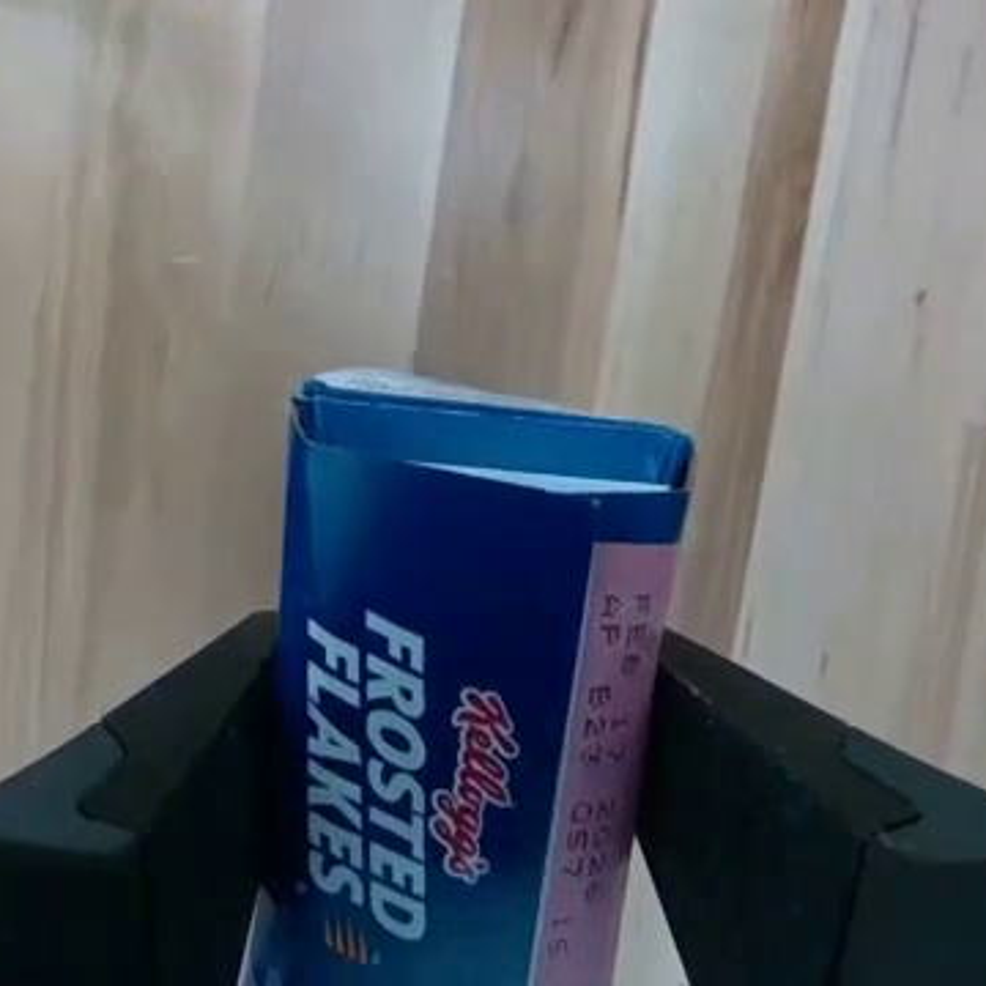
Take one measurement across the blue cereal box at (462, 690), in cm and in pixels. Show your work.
True span ≈ 3.6 cm
Edges: (275, 674), (647, 706)
Span in pixels = √((647 - 275)² + (706 - 674)²) = 373 px
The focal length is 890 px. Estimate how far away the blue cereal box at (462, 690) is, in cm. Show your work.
Distance = focal length · true span / span in pixels = 890 · 3.6 / 373 = 8.6 cm
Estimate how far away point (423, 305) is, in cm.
20.9
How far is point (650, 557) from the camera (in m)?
0.082
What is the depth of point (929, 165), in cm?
20.9
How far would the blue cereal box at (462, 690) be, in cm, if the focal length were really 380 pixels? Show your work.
Distance = focal length · true span / span in pixels = 380 · 3.6 / 373 = 3.7 cm
